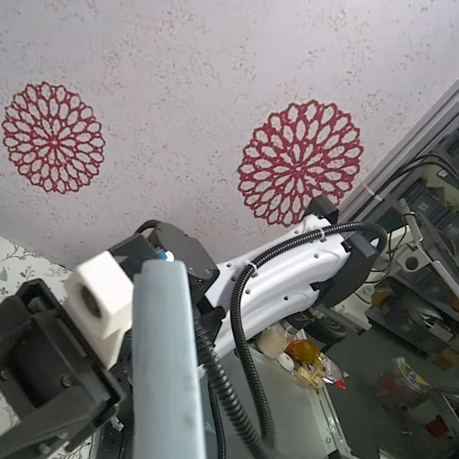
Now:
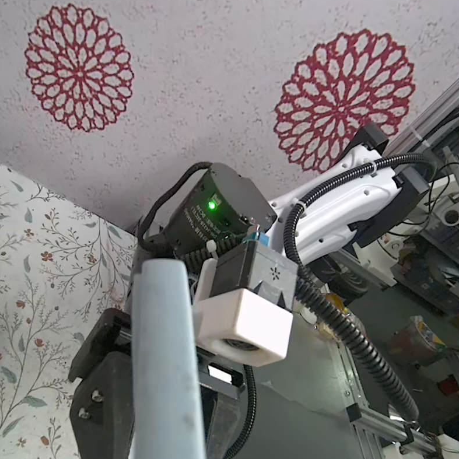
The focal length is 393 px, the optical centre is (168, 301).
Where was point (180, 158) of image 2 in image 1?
[152, 215]
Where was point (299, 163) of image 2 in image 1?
[264, 217]
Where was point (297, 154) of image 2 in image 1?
[262, 210]
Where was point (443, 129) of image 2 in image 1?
[392, 185]
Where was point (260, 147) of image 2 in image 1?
[227, 204]
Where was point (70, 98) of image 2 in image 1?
[45, 164]
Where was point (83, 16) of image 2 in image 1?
[56, 92]
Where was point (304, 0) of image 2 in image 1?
[257, 77]
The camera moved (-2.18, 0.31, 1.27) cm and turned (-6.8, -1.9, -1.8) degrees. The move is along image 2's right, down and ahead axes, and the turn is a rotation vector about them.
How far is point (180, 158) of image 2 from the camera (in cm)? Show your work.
In image 1: (152, 215)
Lens distortion: small, but non-square pixels can throw off triangulation
Depth ≈ 69.6 cm
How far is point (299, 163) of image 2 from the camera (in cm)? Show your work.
In image 1: (264, 217)
Lens distortion: small, but non-square pixels can throw off triangulation
Depth ≈ 69.1 cm
